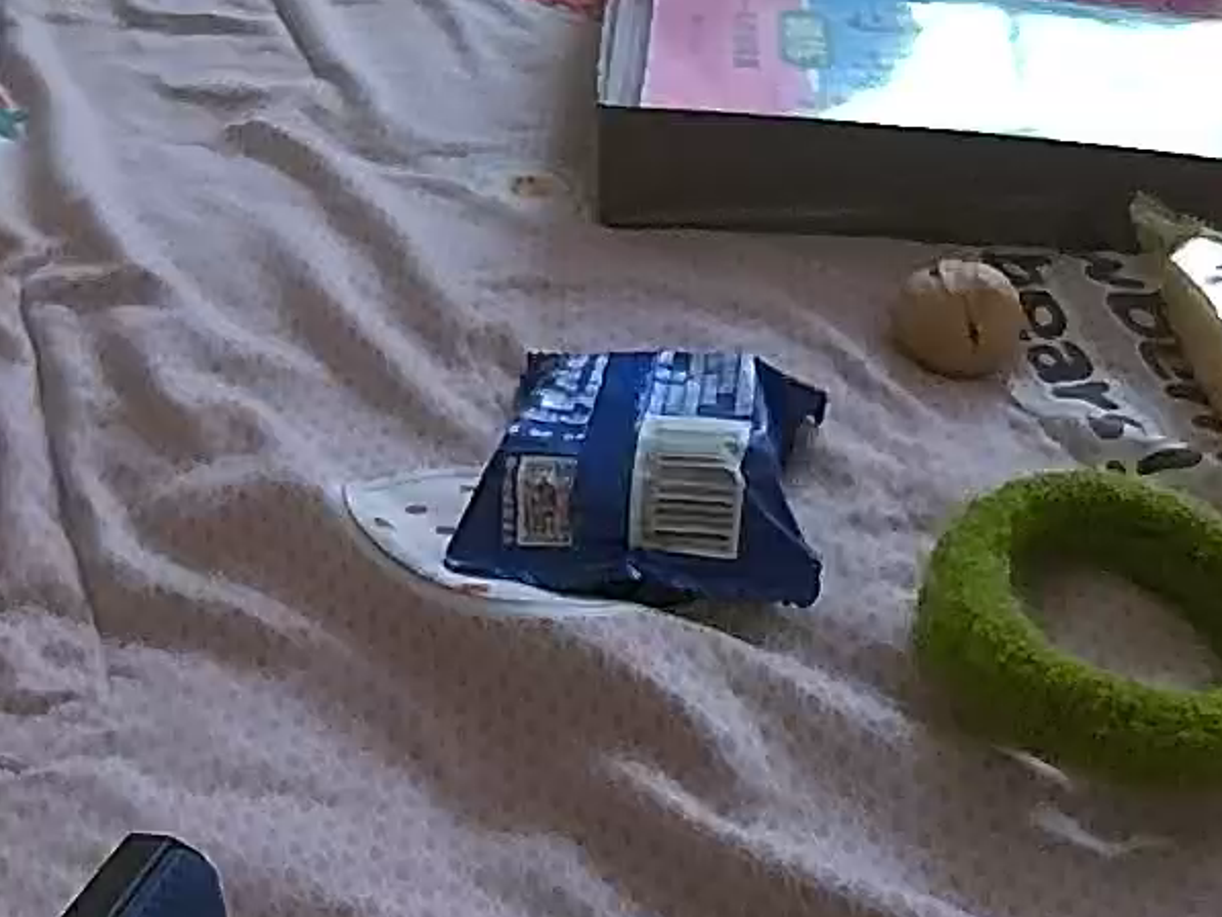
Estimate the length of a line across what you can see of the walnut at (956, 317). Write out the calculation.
True span ≈ 3.5 cm
Edges: (891, 315), (1026, 321)
Span in pixels = √((1026 − 891)² + (321 − 315)²) = 135 px
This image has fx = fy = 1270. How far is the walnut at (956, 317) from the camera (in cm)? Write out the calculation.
Distance from the camera = focal length × true span / span in pixels = 1270 × 3.5 / 135 = 32.9 cm
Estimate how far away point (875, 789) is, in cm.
21.6
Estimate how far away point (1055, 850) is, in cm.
20.8
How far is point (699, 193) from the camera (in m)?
0.354
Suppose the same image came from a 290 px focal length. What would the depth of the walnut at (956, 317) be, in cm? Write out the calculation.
Distance from the camera = focal length × true span / span in pixels = 290 × 3.5 / 135 = 7.5 cm
